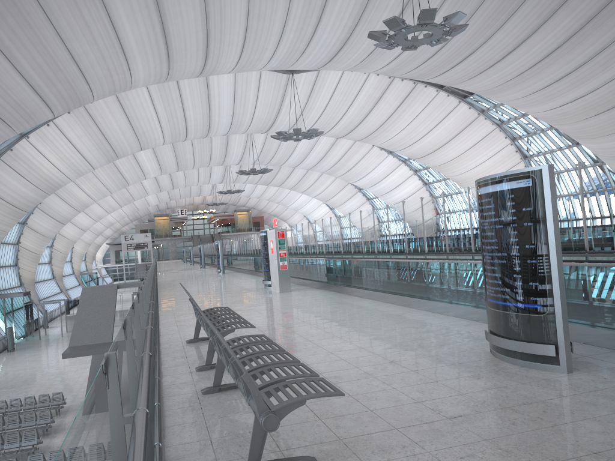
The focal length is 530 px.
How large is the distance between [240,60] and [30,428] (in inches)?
800

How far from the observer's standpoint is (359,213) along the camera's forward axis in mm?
16337

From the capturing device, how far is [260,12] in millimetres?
25027

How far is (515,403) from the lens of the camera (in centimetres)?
406

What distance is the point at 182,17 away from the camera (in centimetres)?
2382

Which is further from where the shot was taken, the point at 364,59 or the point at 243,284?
the point at 364,59

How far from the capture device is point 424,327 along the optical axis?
7.67 meters

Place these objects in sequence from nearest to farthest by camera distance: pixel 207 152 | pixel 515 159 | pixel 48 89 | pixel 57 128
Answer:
pixel 48 89 < pixel 57 128 < pixel 515 159 < pixel 207 152

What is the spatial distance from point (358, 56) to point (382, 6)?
4834mm

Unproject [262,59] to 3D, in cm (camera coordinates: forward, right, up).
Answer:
(2970, -249, 956)

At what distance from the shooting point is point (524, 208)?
4.96m

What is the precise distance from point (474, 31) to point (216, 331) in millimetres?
29589

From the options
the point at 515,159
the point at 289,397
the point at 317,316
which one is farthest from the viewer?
the point at 515,159

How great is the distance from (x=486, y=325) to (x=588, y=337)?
1764 mm

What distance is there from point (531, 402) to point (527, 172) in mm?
2064

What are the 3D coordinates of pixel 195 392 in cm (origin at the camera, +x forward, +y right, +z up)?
(515, -108, -156)

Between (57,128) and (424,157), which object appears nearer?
(57,128)

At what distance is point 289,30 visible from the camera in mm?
26867

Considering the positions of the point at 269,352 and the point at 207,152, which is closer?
the point at 269,352

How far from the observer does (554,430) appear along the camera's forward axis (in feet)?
11.4

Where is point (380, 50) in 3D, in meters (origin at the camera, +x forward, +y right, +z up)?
(30.20, 4.14, 10.23)

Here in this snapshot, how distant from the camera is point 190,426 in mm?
4151

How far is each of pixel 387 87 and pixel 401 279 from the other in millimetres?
35566
